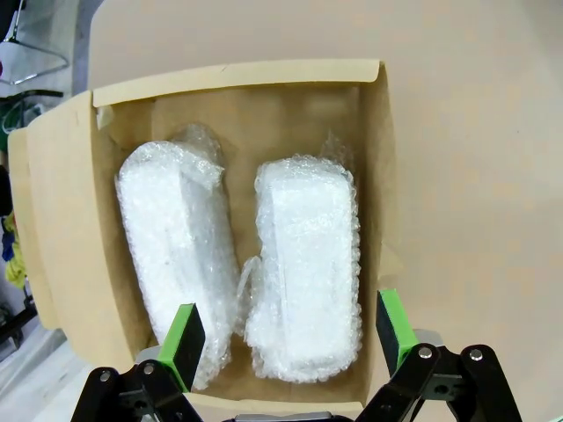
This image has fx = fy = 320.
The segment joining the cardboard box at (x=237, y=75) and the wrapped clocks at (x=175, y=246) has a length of 11 cm.
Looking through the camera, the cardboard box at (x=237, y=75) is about 16 cm away.
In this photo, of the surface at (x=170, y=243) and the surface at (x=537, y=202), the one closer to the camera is the surface at (x=170, y=243).
